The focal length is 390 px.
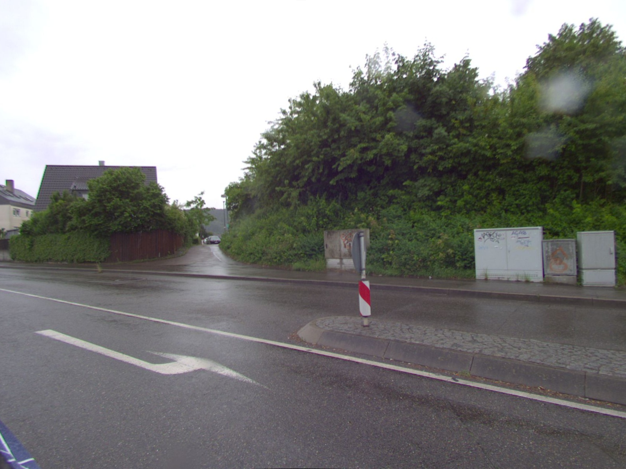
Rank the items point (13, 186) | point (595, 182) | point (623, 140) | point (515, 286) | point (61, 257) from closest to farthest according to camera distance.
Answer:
point (515, 286), point (623, 140), point (595, 182), point (61, 257), point (13, 186)

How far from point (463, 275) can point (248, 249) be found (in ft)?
35.3

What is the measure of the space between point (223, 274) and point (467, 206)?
9.91m

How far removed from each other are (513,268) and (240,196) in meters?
22.3

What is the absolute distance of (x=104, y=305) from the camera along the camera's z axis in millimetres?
9203

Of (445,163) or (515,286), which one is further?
(445,163)

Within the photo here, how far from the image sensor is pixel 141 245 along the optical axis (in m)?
22.8

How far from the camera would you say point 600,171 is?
13.1 meters

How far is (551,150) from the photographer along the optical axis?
13.2 m

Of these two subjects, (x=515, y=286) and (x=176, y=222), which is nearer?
(x=515, y=286)

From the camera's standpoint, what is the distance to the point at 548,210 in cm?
1468

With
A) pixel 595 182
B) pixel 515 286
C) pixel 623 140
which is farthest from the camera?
pixel 595 182

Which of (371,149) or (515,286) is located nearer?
(515,286)

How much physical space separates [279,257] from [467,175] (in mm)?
8383

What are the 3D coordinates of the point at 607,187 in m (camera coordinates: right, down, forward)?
(10.84, -1.67, 14.63)

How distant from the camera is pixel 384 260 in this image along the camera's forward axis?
1411cm

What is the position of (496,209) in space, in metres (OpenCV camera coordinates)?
(6.80, -0.91, 14.63)

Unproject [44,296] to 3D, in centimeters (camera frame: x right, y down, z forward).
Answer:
(-774, 172, 1108)

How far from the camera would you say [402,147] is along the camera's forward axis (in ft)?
50.2

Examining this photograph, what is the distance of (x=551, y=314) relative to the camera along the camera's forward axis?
1100cm

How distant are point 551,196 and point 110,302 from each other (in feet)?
48.8

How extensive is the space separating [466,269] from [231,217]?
24.7 metres

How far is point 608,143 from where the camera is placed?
13173mm
